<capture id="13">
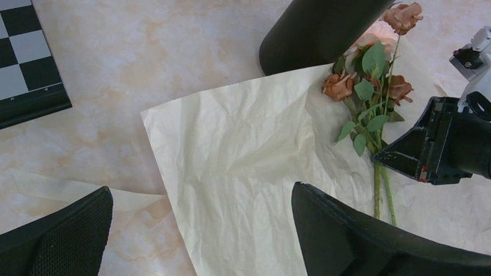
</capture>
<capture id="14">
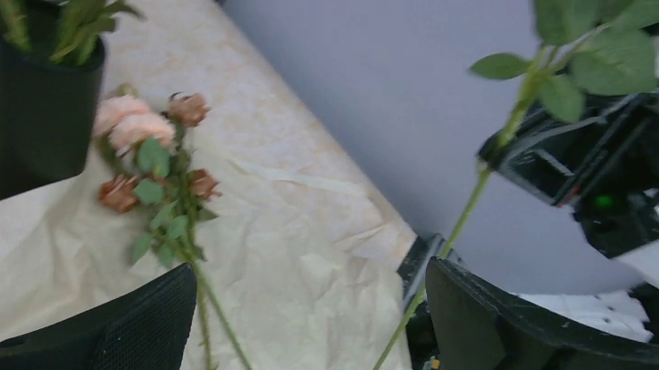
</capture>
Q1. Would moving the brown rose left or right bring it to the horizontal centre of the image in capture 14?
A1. Right

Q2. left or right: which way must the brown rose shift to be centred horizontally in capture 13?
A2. Left

